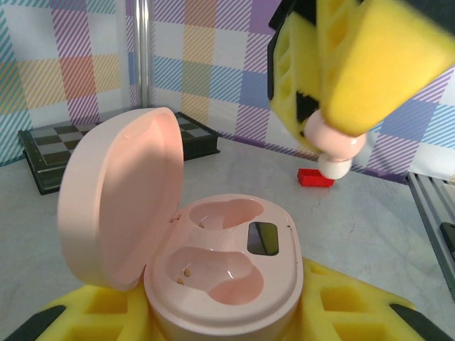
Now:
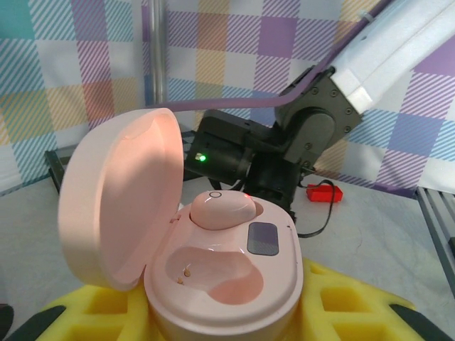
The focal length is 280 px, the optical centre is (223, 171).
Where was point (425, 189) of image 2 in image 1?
[416, 174]
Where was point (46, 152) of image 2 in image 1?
[20, 132]
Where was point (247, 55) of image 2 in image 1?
[238, 33]
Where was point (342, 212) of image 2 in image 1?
[333, 197]
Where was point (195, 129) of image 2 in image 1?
[183, 111]
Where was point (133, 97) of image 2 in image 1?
[116, 76]
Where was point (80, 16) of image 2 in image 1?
out of view
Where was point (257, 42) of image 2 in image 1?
[248, 19]
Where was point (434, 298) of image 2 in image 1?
[426, 283]
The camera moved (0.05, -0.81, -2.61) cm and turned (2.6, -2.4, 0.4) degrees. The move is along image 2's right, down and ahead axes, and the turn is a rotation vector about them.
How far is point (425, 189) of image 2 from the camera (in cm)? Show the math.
Match in image 1: (416, 174)
Lens distortion: small
With the camera's turn undone = (416, 174) rotated by (-2.6, 2.4, -0.4) degrees = (434, 186)
Parallax in x = 434 − 425 = 9 px, too small to triangulate
Depth ≈ 65.4 cm
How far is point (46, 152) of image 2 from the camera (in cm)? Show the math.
Match in image 1: (20, 132)
Lens distortion: small
With the camera's turn undone = (20, 132) rotated by (-2.6, 2.4, -0.4) degrees = (38, 147)
Parallax in x = 38 − 46 = -8 px, too small to triangulate
Depth ≈ 57.1 cm
